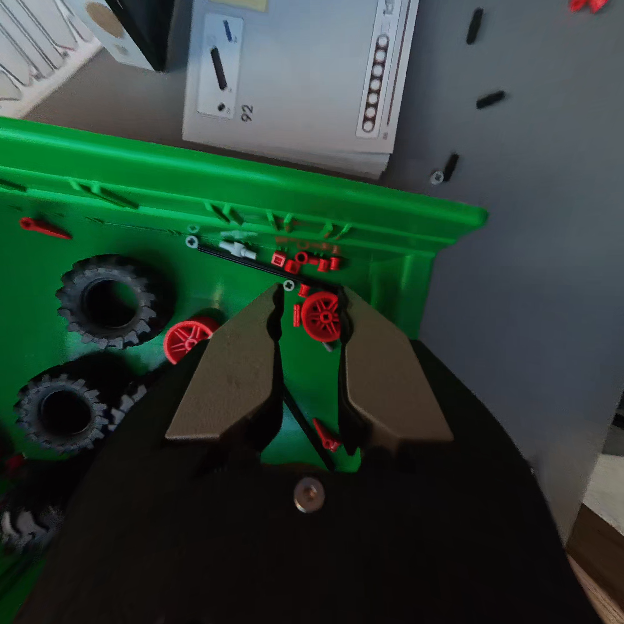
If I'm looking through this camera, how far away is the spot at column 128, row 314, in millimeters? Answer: Estimated at 171 millimeters.
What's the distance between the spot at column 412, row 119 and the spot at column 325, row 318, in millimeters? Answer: About 142 millimeters apart.
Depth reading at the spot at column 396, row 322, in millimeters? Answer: Its depth is about 140 millimeters.
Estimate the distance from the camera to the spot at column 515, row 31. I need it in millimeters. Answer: Maybe 166 millimeters.
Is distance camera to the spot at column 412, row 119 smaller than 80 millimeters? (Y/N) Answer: N
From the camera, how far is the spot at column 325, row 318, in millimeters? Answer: About 168 millimeters.
